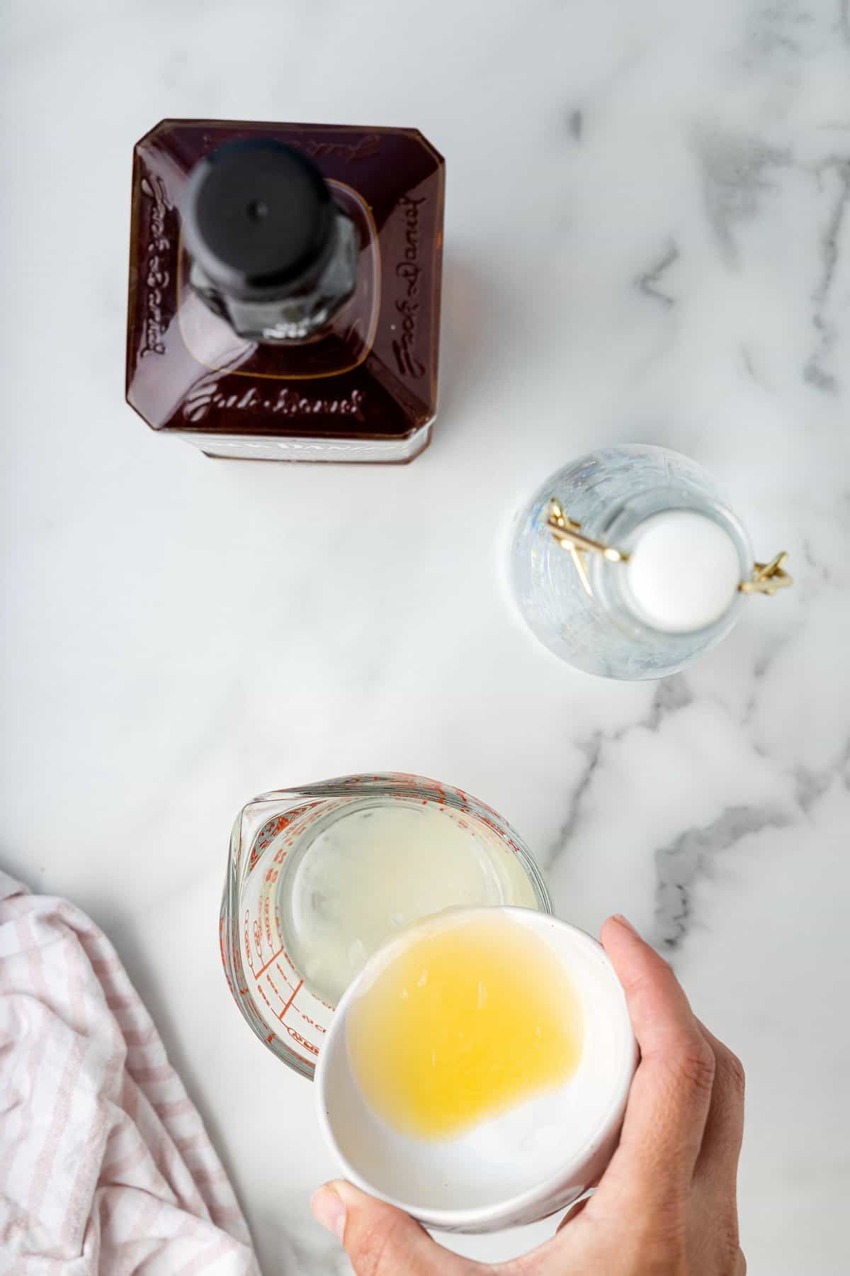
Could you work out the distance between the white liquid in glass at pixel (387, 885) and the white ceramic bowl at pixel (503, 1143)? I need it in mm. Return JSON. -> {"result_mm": 94}
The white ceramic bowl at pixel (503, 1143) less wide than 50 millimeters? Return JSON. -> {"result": false}
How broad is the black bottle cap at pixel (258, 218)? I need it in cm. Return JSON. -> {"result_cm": 3.4}
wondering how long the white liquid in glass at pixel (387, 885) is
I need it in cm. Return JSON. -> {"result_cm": 7.0}
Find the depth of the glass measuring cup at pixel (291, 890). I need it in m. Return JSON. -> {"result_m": 0.479}
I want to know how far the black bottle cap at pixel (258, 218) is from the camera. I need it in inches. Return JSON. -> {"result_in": 13.0}
